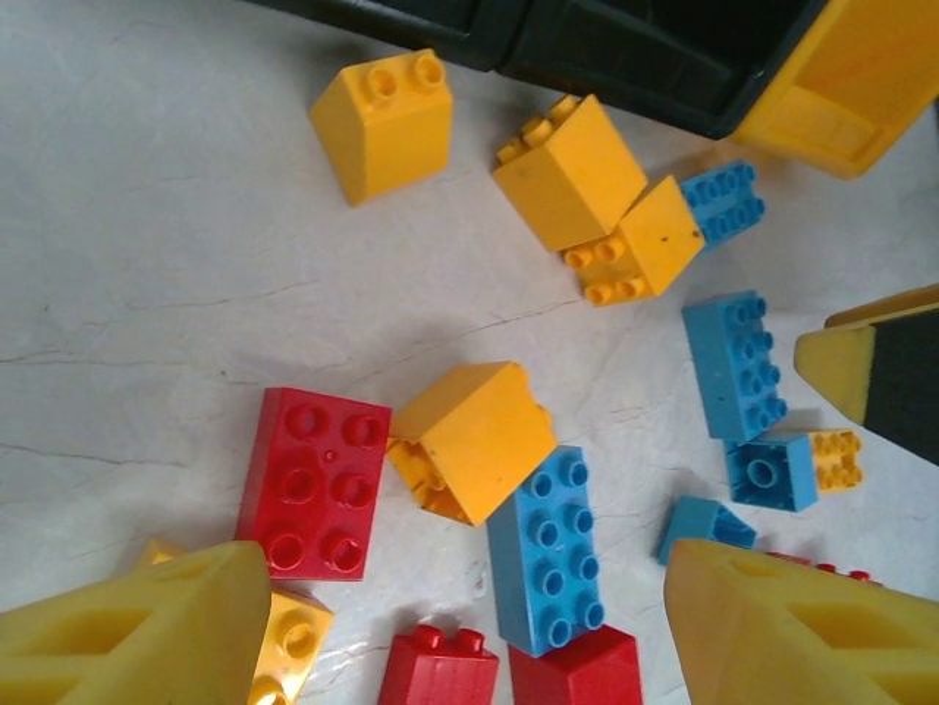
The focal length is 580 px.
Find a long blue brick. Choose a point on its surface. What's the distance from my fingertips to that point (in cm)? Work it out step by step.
Where the fingertips would meet: pixel (466, 572), depth: about 9.3 cm
Long blue brick: pixel (546, 551), depth: about 19.0 cm
Ahead = object depth - fingertip depth = 19.0 - 9.3 = 9.7 cm
Right of the fingertips: about 2.7 cm
Down from the fingertips: about 3.0 cm
Total distance = sqrt(ahead^2 + right^2 + down^2) = sqrt(9.7^2 + 2.7^2 + 3.0^2) = 10.5 cm
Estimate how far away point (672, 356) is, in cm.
26.0
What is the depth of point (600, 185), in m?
0.197
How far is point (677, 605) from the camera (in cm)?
8.8
